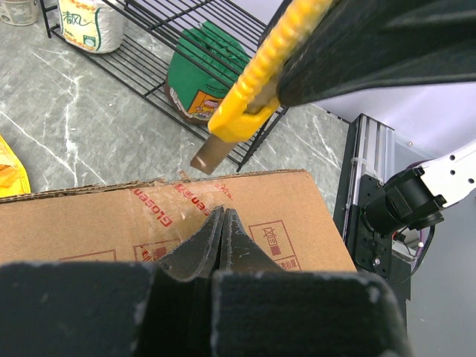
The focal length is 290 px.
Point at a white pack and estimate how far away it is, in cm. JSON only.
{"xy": [93, 22], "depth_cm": 46.6}
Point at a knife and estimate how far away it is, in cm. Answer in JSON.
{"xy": [256, 89], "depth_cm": 10.0}
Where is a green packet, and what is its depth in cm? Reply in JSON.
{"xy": [204, 74], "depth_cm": 42.1}
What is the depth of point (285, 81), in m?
0.090
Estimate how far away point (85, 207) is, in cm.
13.4
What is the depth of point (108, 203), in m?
0.139
